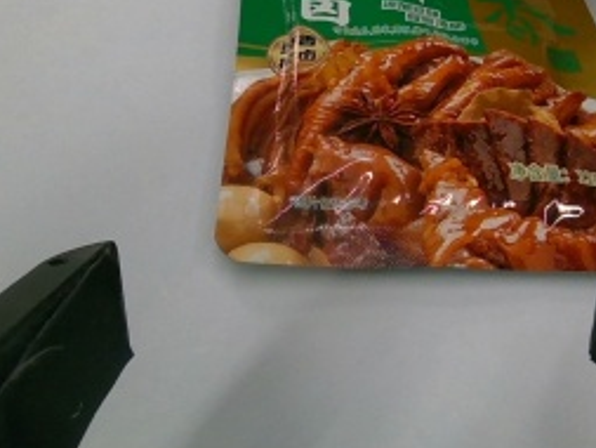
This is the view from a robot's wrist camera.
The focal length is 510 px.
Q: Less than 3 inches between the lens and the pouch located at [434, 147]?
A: no
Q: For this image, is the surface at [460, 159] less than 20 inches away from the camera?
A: yes
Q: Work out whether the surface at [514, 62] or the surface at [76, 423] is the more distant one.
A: the surface at [514, 62]
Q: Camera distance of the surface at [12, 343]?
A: ~2.5 inches
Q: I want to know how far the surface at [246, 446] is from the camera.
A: ~5.5 inches
